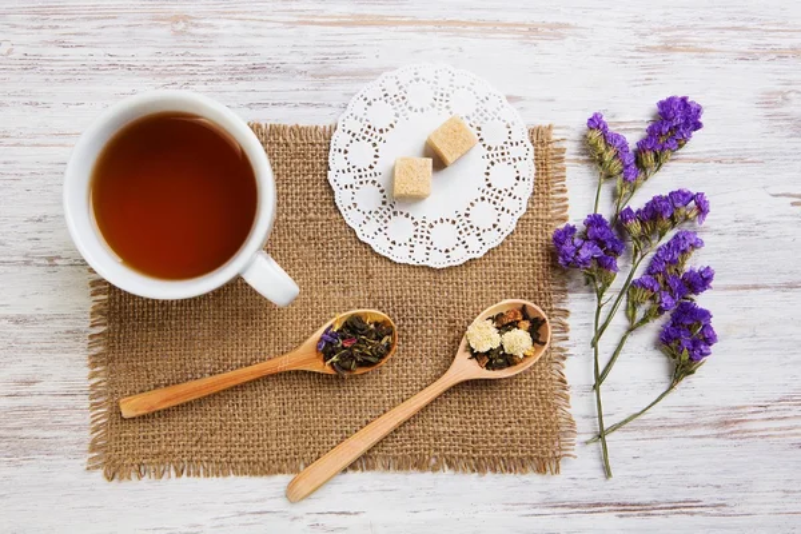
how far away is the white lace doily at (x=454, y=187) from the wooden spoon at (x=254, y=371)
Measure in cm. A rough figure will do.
14 centimetres
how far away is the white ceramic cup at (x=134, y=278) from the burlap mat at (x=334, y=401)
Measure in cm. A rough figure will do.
12 centimetres
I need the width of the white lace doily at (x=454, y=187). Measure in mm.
104 millimetres
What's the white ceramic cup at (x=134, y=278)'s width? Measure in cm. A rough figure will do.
9 centimetres
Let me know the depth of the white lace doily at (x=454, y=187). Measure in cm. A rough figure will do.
52 centimetres
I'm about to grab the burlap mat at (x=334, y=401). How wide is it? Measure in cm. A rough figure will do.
24 centimetres
